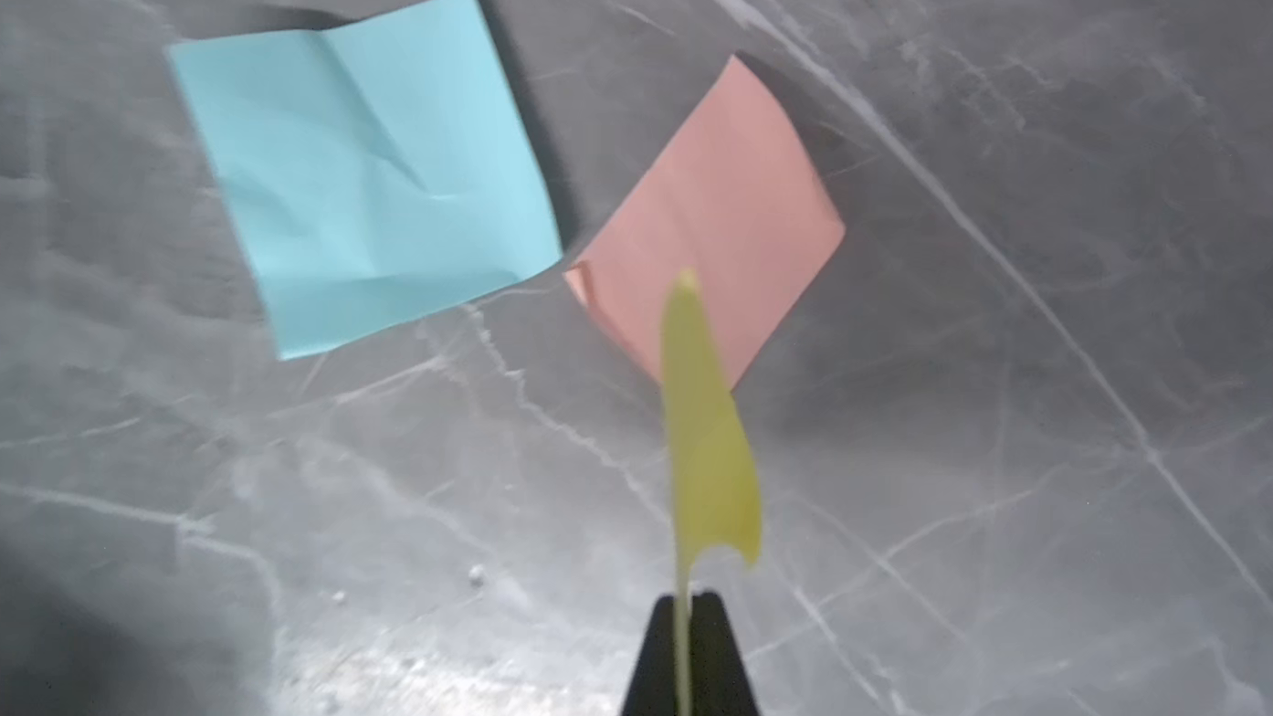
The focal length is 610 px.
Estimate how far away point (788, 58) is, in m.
0.167
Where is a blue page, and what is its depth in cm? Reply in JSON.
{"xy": [361, 127], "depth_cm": 16.4}
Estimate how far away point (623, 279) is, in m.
0.164
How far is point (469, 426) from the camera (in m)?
0.164
